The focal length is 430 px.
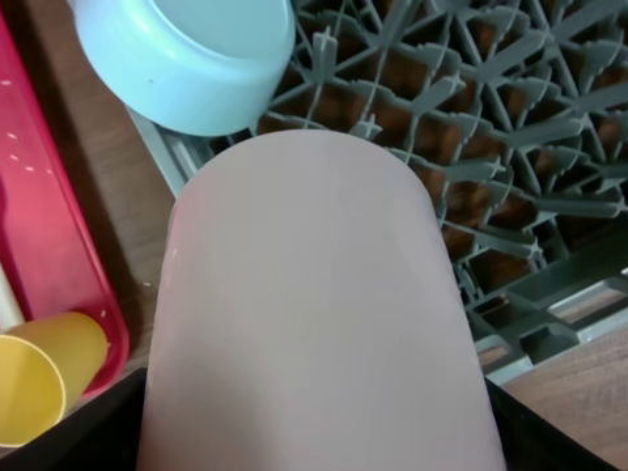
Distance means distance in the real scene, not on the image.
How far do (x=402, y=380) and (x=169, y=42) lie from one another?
18.6cm

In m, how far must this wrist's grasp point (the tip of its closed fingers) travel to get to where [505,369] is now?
0.191

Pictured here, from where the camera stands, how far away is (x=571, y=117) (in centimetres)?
30.8

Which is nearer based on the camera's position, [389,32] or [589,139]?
[389,32]

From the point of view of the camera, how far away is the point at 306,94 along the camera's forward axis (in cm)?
31.3

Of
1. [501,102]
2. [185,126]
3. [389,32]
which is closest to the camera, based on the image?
[185,126]

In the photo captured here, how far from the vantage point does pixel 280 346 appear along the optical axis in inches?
2.43

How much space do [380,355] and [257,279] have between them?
0.022m

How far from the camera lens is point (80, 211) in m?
0.319

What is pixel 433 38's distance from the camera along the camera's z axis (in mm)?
312

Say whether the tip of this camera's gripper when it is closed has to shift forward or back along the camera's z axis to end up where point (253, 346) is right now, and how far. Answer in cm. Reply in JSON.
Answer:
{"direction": "back", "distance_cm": 3.3}

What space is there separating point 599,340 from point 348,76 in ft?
0.968

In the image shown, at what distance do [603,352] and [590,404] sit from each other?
4.6cm

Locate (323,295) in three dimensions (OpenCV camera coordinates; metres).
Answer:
(0.002, 0.009, 0.067)

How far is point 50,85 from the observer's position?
32.2 centimetres

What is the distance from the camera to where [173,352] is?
7.0 centimetres

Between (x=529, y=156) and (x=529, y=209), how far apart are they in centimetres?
4.1

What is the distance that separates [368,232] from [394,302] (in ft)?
0.045

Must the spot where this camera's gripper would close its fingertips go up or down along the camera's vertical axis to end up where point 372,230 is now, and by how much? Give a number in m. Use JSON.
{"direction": "up", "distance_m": 0.035}

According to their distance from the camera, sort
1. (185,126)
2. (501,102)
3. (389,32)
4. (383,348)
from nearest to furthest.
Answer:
1. (383,348)
2. (185,126)
3. (389,32)
4. (501,102)

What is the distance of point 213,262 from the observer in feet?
0.242

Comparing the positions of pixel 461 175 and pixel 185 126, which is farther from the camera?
pixel 461 175

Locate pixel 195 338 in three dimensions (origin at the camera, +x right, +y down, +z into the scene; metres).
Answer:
(-0.019, 0.016, 0.067)

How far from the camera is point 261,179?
0.081m

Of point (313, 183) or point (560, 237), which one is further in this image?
point (560, 237)

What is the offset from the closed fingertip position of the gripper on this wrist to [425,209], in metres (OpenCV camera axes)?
(0.027, -0.040, 0.001)

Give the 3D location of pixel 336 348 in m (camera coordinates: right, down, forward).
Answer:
(0.003, 0.017, 0.062)
